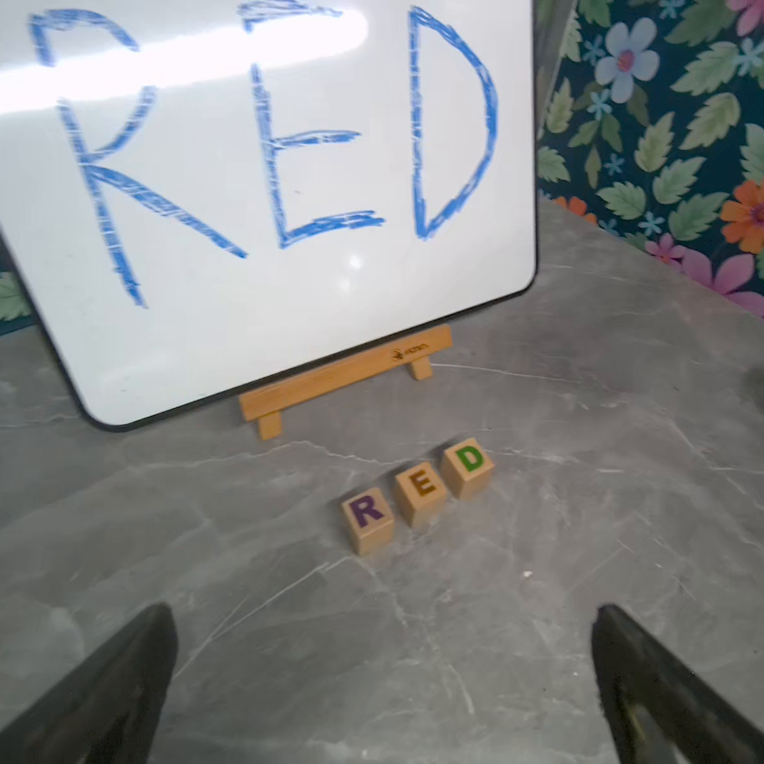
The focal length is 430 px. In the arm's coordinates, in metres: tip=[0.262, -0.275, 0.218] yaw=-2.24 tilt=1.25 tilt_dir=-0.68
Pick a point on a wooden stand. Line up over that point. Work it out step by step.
Wooden stand: at (263, 404)
Spot straight below the gripper: (374, 754)
Error right in the image ≈ -0.093 m
Error up in the image ≈ 0.195 m
Image right, in the arm's axes = (cos(yaw), sin(yaw)) = (cos(-2.24), sin(-2.24)) = (-0.620, -0.784)
Image up, in the arm's axes = (-sin(yaw), cos(yaw)) = (0.784, -0.620)
Move = error right × image right + error up × image up = -0.093 × (-0.620, -0.784) + 0.195 × (0.784, -0.620) = (0.211, -0.048) m
Goal = tip + move = (0.262, -0.275) + (0.211, -0.048) = (0.473, -0.323) m
Distance to move = √(0.211² + (-0.048)²) = 0.216 m
Lined up before moving (within 0.02 m)? 0.216 ≥ 0.02, so no
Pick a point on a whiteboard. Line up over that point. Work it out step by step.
Whiteboard: at (254, 176)
Spot straight below the gripper: (374, 754)
Error right in the image ≈ -0.097 m
Error up in the image ≈ 0.282 m
Image right, in the arm's axes = (cos(yaw), sin(yaw)) = (cos(-2.24), sin(-2.24)) = (-0.620, -0.784)
Image up, in the arm's axes = (-sin(yaw), cos(yaw)) = (0.784, -0.620)
Move = error right × image right + error up × image up = -0.097 × (-0.620, -0.784) + 0.282 × (0.784, -0.620) = (0.281, -0.099) m
Goal = tip + move = (0.262, -0.275) + (0.281, -0.099) = (0.543, -0.374) m
Distance to move = √(0.281² + (-0.099)²) = 0.298 m
Lined up before moving (within 0.02 m)? 0.298 ≥ 0.02, so no
